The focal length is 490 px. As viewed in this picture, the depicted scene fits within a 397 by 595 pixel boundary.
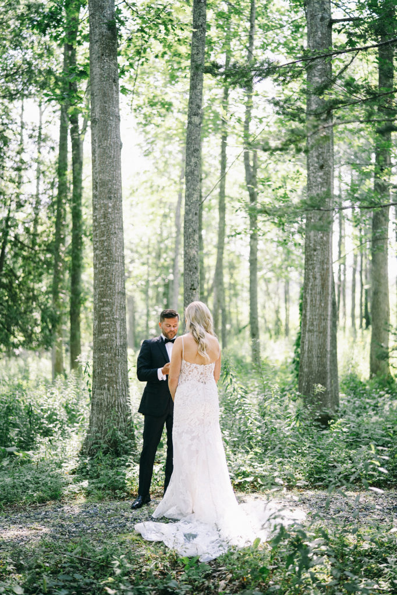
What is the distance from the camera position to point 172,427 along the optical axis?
6418mm

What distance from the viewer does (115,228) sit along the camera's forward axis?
825 centimetres

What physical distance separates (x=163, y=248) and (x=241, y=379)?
67.5ft

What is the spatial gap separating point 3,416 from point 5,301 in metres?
4.25

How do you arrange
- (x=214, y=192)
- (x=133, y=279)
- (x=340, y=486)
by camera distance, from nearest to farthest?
(x=340, y=486) → (x=214, y=192) → (x=133, y=279)

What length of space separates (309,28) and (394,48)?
16.2ft

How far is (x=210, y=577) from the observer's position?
4.30 m

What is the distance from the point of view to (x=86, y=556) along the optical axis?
4.54 meters

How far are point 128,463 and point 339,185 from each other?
16.1 metres

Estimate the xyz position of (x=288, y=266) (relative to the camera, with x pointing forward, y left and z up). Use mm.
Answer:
(25641, -4715, 1602)

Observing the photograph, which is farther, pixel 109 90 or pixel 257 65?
pixel 109 90

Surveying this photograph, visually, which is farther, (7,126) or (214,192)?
(214,192)

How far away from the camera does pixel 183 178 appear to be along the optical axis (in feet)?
72.9

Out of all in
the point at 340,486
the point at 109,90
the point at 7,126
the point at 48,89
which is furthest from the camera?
the point at 7,126

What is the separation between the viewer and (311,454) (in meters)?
7.35

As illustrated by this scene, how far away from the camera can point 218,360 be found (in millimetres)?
5895

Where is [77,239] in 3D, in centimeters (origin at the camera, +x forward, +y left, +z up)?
(1518, 377, 182)

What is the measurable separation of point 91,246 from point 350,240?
431 inches

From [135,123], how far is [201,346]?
601 inches

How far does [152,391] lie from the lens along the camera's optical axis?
6.16 m

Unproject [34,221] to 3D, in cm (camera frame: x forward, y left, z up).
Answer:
(1416, 474, 222)

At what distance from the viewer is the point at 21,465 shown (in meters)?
8.10

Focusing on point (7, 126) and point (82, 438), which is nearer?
point (82, 438)
